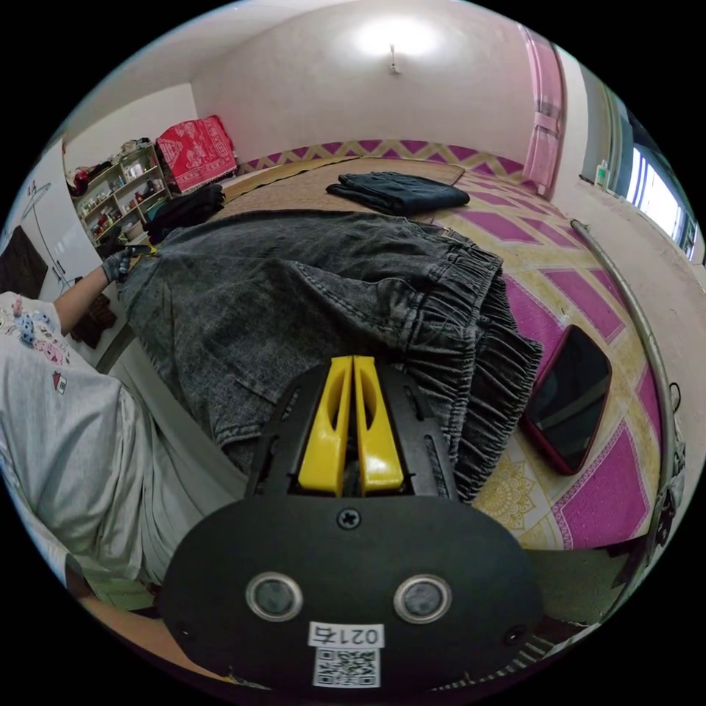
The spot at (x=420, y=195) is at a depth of 39.0 cm.
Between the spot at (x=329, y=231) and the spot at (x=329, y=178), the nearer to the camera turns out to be the spot at (x=329, y=231).
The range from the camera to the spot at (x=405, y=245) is 27.5 cm.
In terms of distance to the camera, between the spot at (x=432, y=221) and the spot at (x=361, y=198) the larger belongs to the spot at (x=361, y=198).
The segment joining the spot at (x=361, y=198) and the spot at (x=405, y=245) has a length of 33.1 cm.
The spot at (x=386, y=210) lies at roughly 41.2 cm from the camera.
